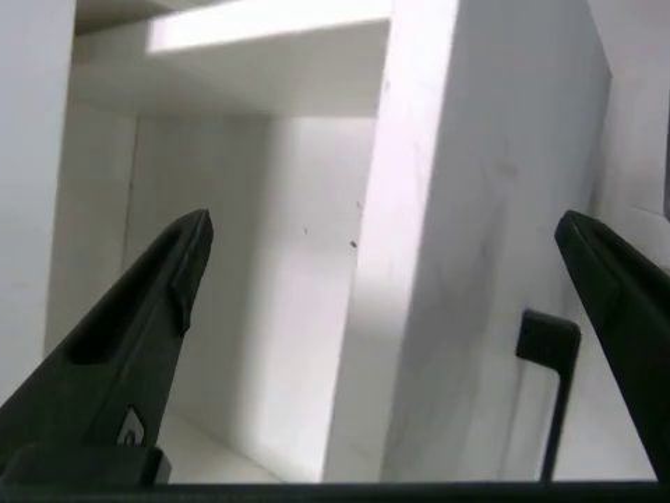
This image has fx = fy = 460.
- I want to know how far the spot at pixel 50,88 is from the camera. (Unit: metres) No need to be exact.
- 0.21 metres
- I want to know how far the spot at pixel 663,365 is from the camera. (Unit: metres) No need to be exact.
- 0.08 metres
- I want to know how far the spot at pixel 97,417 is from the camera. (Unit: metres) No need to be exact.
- 0.07 metres
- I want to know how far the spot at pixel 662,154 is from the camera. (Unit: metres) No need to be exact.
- 0.32 metres
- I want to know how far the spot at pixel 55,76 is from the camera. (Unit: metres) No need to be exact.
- 0.21 metres
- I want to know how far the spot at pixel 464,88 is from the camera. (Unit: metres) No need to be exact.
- 0.12 metres
